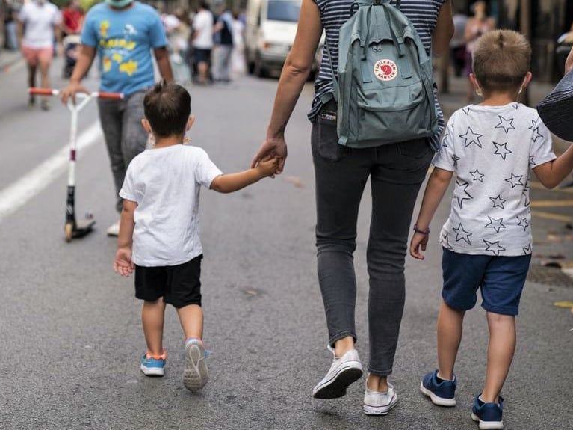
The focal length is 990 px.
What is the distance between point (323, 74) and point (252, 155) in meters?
7.98

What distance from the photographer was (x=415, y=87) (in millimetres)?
3521

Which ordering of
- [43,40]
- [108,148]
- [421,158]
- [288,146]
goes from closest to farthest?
[421,158] → [108,148] → [288,146] → [43,40]

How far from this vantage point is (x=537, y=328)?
5405mm

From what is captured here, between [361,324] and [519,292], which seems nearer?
[519,292]

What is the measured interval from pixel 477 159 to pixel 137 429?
5.50 feet

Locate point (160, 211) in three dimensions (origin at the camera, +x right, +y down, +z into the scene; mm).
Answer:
(-538, -16, 4203)

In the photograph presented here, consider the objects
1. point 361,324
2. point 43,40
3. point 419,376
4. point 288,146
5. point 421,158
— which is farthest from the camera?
point 43,40

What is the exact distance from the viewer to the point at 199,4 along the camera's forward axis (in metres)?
25.0

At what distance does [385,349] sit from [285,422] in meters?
0.49

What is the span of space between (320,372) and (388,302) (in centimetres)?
70

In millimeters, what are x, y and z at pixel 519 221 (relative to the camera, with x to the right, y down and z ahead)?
(912, 26, 3892)

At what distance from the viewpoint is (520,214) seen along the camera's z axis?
390 cm

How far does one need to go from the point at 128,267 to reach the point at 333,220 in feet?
3.11

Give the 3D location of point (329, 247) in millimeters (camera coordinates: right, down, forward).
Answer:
(174, 129, 3970)

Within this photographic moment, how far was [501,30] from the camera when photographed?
3.97 m

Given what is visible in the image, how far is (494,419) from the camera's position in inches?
152

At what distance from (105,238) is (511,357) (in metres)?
4.04

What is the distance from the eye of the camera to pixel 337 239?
396 centimetres

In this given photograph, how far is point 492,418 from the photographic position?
3.85m

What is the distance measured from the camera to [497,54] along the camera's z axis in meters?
3.82

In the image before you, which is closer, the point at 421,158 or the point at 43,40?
the point at 421,158

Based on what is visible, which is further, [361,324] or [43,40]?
[43,40]
